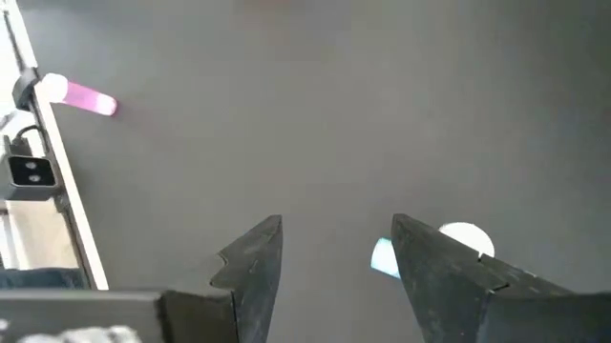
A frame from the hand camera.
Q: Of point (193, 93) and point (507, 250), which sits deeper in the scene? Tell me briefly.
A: Point (193, 93) is the more distant one.
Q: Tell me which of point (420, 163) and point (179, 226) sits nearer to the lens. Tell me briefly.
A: point (420, 163)
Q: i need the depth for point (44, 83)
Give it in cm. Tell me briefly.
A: Looks like 30.7 centimeters.
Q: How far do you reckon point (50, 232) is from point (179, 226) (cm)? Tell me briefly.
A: About 19.9 centimeters.
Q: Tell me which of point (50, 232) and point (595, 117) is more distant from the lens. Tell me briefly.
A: Looks like point (50, 232).
